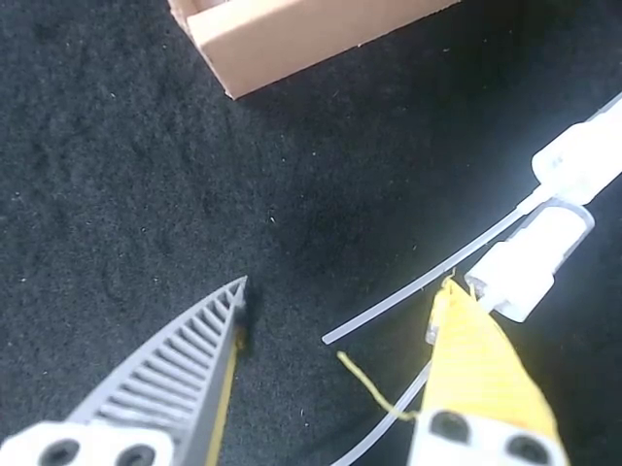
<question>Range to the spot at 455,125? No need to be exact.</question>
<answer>7in.</answer>
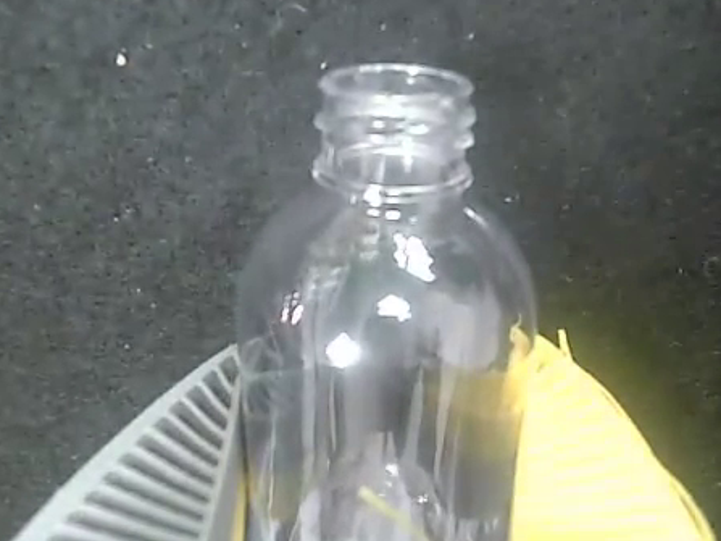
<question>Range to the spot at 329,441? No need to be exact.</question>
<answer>4in.</answer>
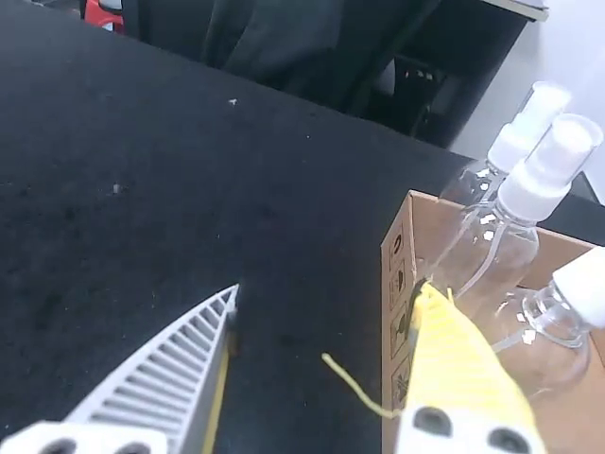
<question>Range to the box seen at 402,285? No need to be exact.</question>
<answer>10in.</answer>
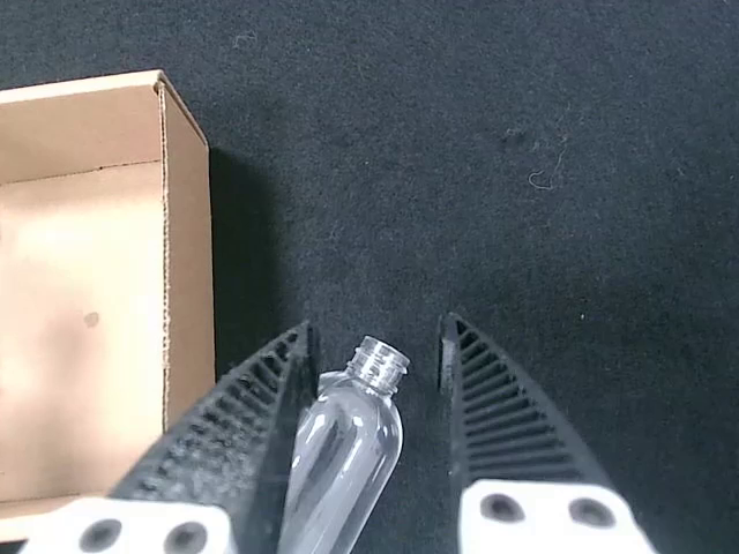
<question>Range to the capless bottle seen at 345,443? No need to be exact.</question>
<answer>7in.</answer>
